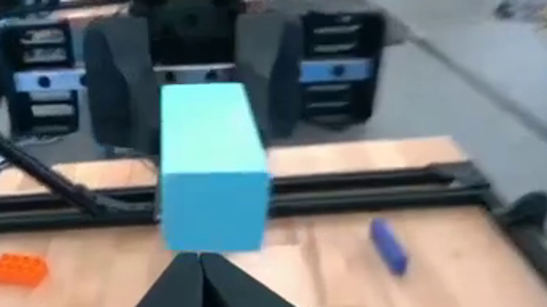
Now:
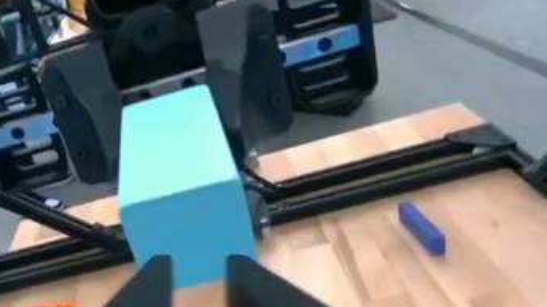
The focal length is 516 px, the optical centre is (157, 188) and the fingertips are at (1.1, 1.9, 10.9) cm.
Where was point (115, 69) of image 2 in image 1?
[152, 46]
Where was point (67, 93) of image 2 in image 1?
[107, 58]
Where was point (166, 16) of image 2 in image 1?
[207, 10]
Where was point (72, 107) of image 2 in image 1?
[108, 71]
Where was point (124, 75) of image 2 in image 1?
[157, 53]
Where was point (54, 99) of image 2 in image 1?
[91, 60]
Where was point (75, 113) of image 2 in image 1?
[110, 78]
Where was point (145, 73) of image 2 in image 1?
[174, 56]
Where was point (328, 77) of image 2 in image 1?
[332, 99]
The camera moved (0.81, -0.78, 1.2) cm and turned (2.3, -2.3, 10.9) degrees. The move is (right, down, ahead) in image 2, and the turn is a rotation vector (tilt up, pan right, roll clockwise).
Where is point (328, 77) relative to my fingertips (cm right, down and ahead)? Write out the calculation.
In image 1: (332, 99)
Lens distortion: small
Corrected for the turn = (332, 99) rotated by (-2.3, 2.3, -10.9) degrees = (336, 85)
Disparity in x = 336 - 328 = 8 px, too small to triangulate
Depth ≈ 24.8 cm
Right of the camera = (x - centre x) · depth / focal length = (328 - 157) · 24.8 / 516 = 8.2 cm
Down from the camera = (y - centre y) · depth / focal length = (77 - 188) · 24.8 / 516 = -5.3 cm
Offset = (right, down, depth) - fingertips = (8.2, -5.3, 24.8) - (1.1, 1.9, 10.9) = (7.1, -7.2, 13.9) cm
Is that point where the fingertips would close? no
